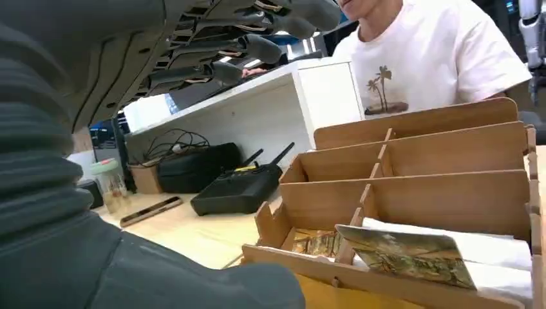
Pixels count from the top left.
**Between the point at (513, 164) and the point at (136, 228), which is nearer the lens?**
point at (513, 164)

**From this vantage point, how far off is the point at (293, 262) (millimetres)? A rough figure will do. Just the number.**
208

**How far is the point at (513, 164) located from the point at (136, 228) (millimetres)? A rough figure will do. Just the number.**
675

